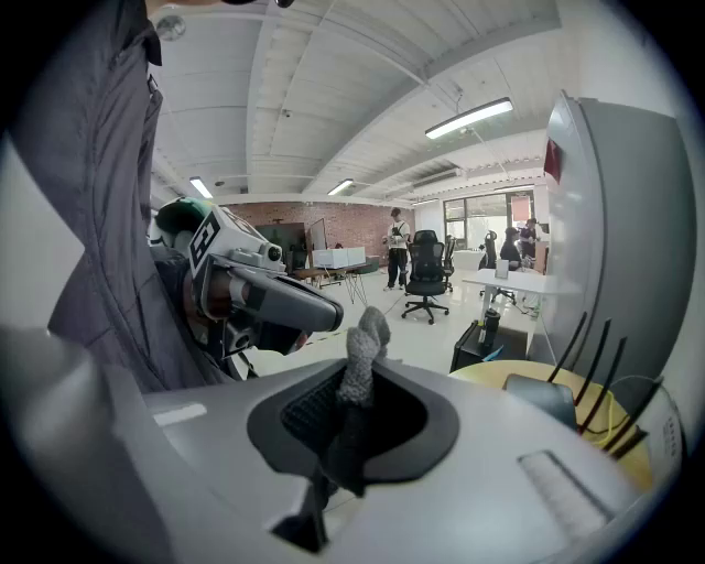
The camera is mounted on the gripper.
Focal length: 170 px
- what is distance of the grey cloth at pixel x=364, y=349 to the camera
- About 9.8 cm.
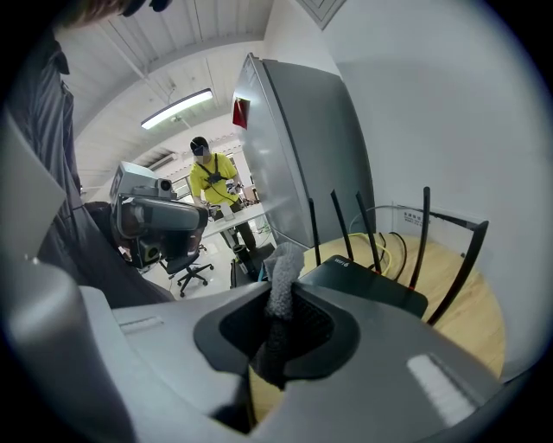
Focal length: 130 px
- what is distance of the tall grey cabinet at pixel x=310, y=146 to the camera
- About 45.6 cm.
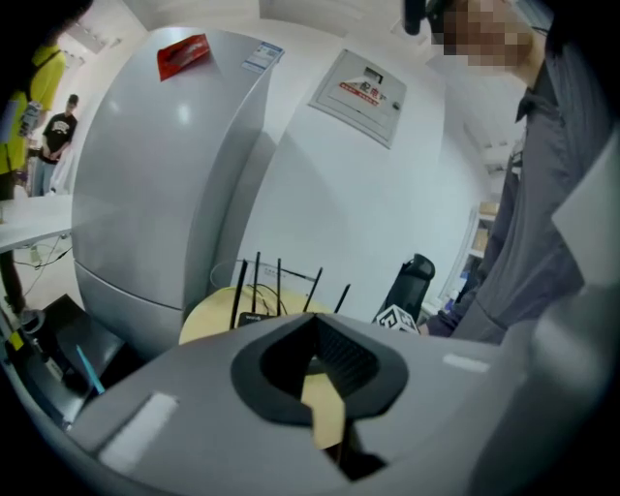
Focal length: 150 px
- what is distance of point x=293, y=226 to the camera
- About 64.2 cm.
